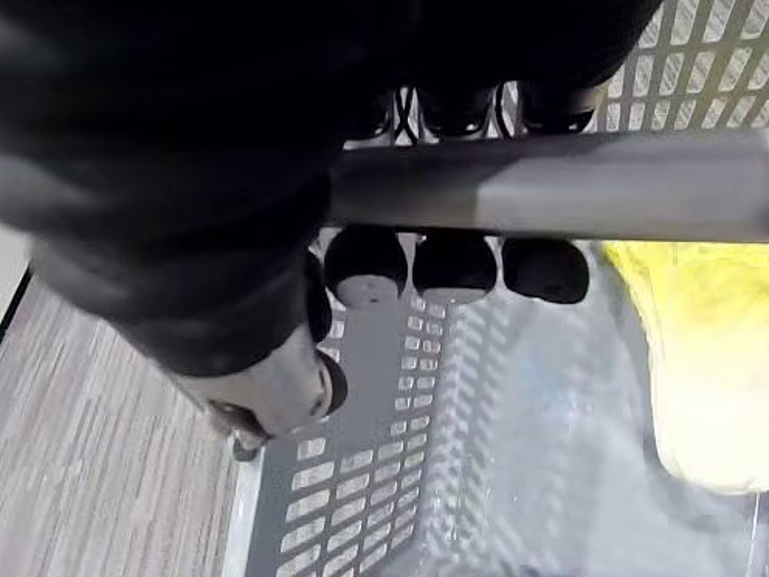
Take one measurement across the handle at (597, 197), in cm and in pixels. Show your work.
True size ≈ 1.7 cm
Edge pixels: (597, 238), (599, 134)
Size in the image = √((599 - 597)² + (238 - 134)²) = 104 px
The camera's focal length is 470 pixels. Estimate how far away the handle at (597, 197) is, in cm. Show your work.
Distance = focal length × true size / size in the image = 470 × 1.7 / 104 = 7.7 cm
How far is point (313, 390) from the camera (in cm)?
9.8
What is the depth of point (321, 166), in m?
0.06
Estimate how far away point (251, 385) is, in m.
0.08
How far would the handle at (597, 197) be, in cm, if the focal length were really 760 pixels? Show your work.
Distance = focal length × true size / size in the image = 760 × 1.7 / 104 = 12.4 cm
